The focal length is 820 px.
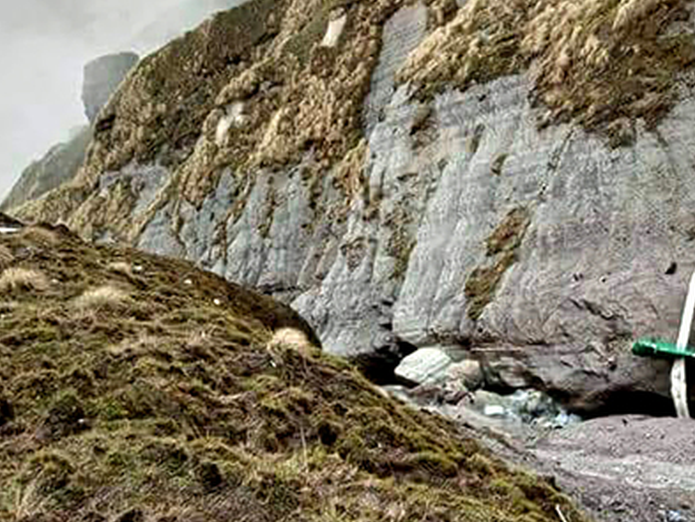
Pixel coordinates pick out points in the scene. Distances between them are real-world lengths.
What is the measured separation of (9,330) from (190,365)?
119 inches

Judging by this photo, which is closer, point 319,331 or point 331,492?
point 331,492

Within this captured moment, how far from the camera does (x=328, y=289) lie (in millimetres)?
40285

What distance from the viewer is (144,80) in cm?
8170

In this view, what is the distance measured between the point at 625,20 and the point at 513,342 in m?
13.1

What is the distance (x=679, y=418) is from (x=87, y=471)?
1808 centimetres

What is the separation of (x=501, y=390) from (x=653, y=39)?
13.7 m

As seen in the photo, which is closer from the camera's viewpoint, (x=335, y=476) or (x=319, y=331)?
(x=335, y=476)

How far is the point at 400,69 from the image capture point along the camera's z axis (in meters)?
44.3

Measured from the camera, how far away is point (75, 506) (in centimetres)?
848

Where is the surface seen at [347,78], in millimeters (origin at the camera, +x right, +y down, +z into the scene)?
(87, -11357, 51784)

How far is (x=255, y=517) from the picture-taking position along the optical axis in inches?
332

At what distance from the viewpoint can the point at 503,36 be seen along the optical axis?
37.5 m

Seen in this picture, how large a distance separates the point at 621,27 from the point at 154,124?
55.0 metres

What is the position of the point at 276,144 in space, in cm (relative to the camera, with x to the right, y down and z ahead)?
(-446, -755, 5437)

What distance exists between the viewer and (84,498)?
8.62 meters

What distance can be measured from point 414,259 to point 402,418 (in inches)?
887

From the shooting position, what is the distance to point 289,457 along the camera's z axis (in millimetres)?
10027

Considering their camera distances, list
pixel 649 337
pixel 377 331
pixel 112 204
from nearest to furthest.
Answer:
pixel 649 337
pixel 377 331
pixel 112 204

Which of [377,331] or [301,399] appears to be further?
[377,331]

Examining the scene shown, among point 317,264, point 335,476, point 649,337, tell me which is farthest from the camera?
point 317,264

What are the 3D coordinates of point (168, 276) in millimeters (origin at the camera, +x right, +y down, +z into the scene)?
(-3769, 348, 18251)

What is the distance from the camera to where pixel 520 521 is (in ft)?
32.5
